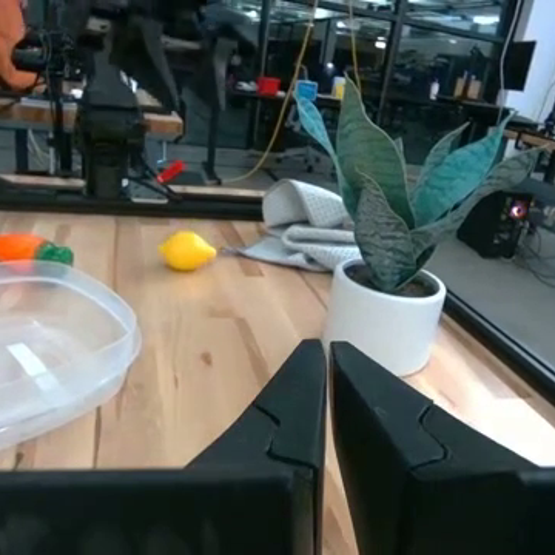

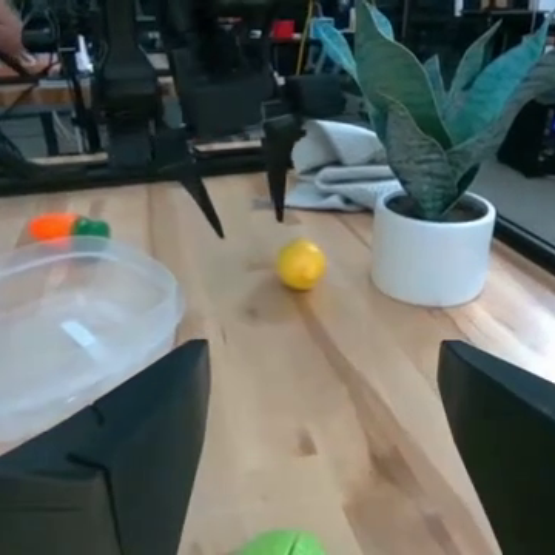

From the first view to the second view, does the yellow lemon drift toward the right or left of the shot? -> right
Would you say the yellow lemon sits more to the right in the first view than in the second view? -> no
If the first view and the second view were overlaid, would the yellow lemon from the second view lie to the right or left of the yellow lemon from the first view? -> right
